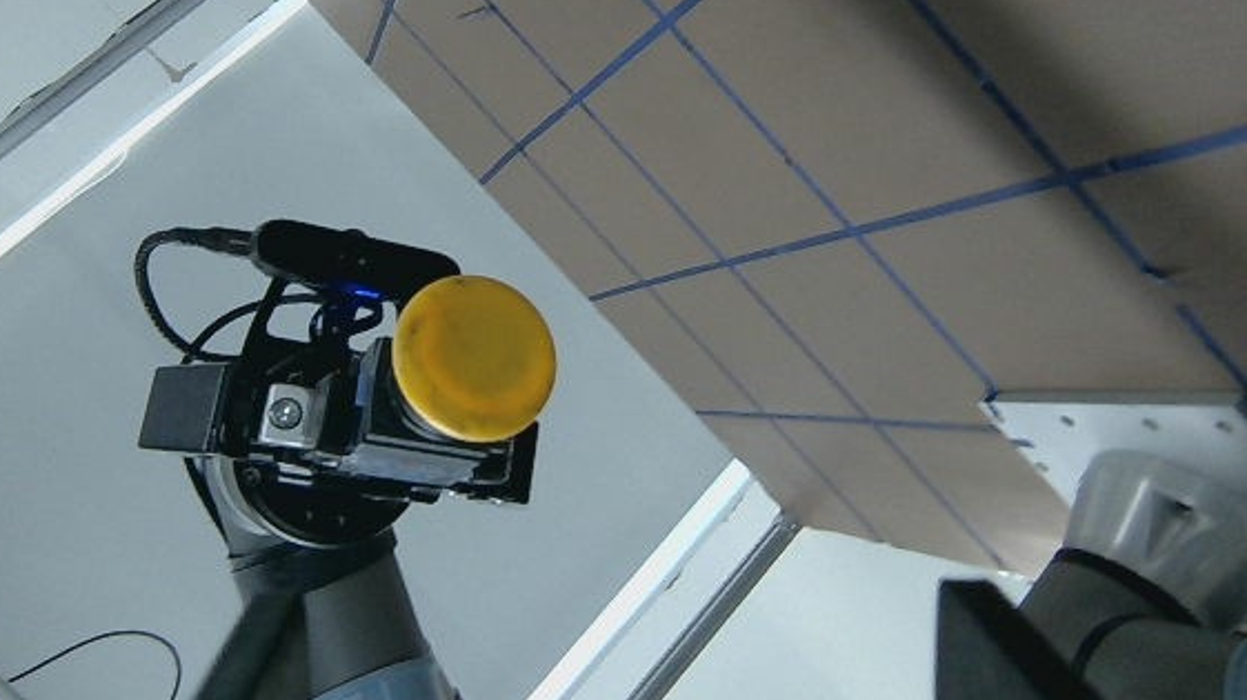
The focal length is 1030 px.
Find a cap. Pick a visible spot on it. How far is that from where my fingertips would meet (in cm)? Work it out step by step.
Where the fingertips would meet: pixel (616, 610), depth ≈ 16.0 cm
Cap: pixel (474, 347), depth ≈ 30.2 cm
Forward = object depth − fingertip depth = 30.2 − 16.0 = 14.2 cm
Right of the fingertips ≈ -3.1 cm
Down from the fingertips ≈ -2.6 cm
Straight-line distance = √(forward² + right² + down²) = √(14.2² + (-3.1)² + (-2.6)²) = 14.8 cm
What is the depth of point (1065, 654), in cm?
68.9
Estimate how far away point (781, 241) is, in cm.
98.7
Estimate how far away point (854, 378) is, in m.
1.08
